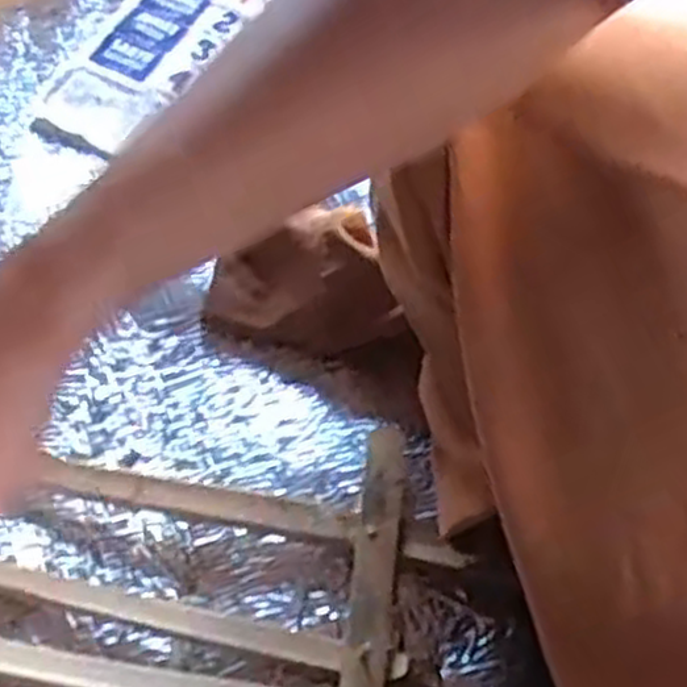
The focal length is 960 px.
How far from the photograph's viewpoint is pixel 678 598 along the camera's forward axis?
35.5 centimetres

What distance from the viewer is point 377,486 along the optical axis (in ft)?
1.640

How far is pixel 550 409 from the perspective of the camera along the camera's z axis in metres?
0.373

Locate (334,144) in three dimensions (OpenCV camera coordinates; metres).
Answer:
(-0.004, -0.068, 0.328)

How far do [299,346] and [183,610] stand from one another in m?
0.168

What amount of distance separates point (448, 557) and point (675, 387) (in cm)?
16.1

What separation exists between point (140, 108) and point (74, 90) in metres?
0.050

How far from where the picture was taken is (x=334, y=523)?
0.483 meters

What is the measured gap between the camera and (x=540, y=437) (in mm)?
371

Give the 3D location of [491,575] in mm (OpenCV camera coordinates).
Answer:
(69, 113, 490)

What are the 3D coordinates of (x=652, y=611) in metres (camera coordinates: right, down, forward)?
(0.103, 0.091, 0.353)

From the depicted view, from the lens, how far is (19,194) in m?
0.593

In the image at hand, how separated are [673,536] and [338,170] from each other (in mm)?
173

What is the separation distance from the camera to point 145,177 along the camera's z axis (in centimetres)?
29.5

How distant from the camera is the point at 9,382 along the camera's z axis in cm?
27.3

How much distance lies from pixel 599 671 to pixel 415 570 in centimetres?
15.3

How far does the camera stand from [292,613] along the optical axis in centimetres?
47.6
